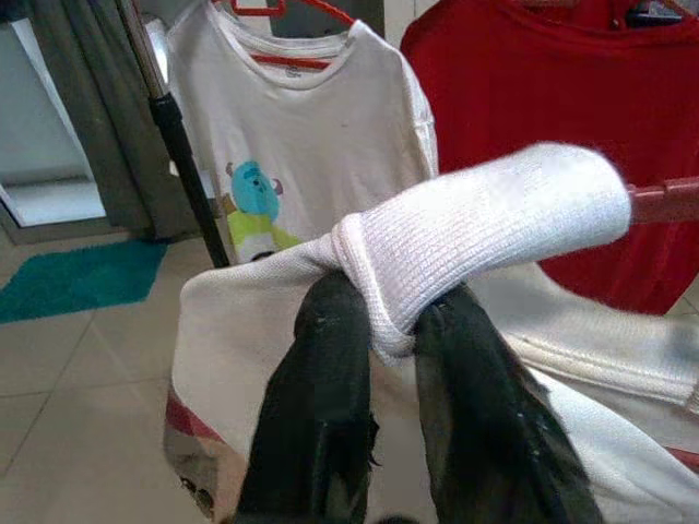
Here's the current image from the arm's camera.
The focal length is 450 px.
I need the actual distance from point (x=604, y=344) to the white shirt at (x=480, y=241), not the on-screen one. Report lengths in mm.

68 millimeters

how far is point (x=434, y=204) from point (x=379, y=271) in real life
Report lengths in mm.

17 millimeters

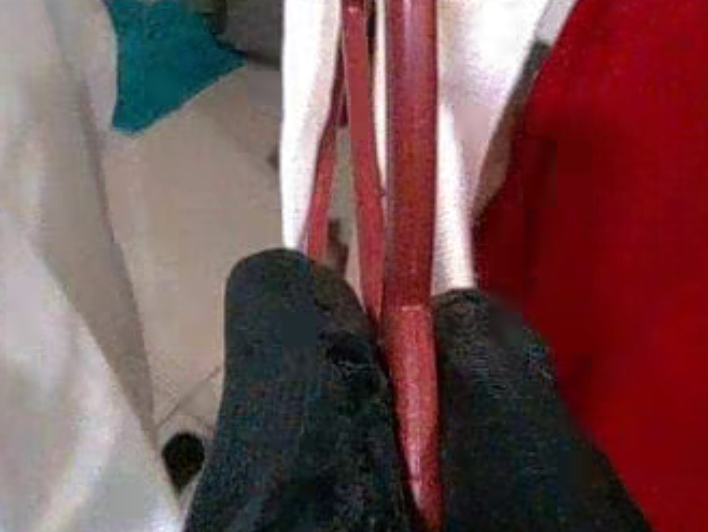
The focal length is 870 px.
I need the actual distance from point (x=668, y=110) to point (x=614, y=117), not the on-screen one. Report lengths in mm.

19 millimeters

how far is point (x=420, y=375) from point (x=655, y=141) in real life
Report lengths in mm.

211 millimeters

